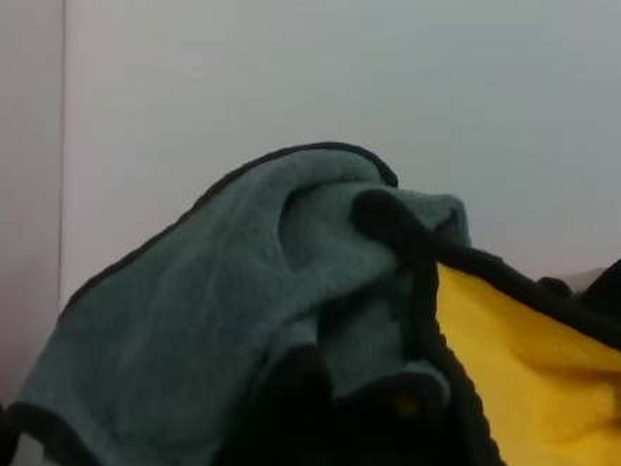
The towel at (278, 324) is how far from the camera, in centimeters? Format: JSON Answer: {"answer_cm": 26.4}
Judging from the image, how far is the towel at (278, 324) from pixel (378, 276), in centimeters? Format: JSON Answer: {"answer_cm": 4.4}
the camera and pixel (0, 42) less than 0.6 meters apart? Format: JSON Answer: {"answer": true}
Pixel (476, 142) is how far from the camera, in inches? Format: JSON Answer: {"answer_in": 20.1}
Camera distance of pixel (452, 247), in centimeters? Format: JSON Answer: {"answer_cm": 29.3}
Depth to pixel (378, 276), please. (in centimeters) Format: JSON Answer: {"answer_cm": 28.9}
